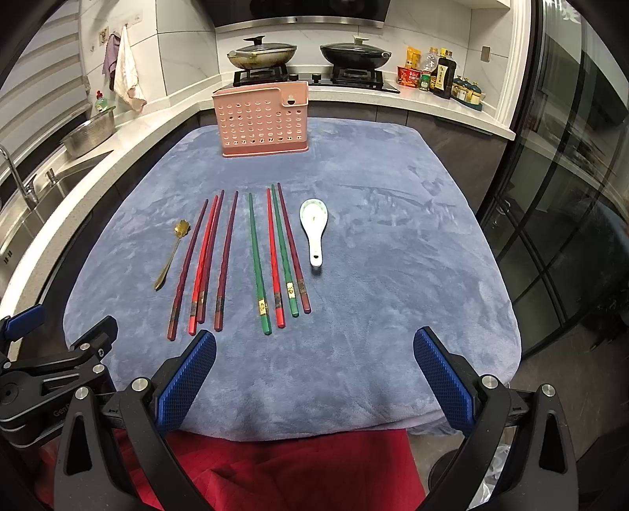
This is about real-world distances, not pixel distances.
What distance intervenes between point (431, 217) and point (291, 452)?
362mm

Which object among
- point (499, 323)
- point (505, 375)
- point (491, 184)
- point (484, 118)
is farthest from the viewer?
point (491, 184)

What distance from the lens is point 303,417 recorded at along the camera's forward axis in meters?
0.18

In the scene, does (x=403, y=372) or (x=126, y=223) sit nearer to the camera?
(x=403, y=372)

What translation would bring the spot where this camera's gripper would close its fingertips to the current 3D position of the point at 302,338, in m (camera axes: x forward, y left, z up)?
(0.105, 0.015, -0.036)

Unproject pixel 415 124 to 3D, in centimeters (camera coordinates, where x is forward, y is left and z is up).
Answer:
(76.0, -37.8, 53.4)

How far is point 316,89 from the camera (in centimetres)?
69.4

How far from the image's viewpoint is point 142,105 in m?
0.64

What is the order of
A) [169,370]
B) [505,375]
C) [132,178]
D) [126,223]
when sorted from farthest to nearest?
[132,178]
[126,223]
[505,375]
[169,370]

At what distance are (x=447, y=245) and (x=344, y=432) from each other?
27.3 cm

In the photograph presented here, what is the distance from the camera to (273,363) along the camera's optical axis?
21.7 centimetres

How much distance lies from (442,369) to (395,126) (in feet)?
2.31

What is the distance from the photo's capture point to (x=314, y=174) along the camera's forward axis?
16.17 inches

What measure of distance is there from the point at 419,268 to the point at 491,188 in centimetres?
106.1

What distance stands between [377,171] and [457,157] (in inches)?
27.72

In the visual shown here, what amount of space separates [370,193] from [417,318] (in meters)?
0.22

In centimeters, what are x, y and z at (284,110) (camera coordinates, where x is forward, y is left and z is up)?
(39.2, 6.0, 29.0)

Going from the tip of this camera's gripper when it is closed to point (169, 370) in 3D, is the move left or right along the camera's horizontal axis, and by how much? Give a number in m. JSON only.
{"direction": "left", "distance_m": 0.057}

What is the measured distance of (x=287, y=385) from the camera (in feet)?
0.67

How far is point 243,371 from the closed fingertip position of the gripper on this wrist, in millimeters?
126

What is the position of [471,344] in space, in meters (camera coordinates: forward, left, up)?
(0.221, -0.173, -0.089)

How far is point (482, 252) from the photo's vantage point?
1.002ft

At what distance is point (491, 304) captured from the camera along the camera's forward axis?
0.25m

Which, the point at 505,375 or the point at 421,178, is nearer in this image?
the point at 505,375

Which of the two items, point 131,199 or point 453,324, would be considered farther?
point 131,199

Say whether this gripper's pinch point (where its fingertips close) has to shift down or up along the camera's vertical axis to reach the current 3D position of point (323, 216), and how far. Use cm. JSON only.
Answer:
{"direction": "up", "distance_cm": 10.1}

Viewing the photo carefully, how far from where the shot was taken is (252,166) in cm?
43.3
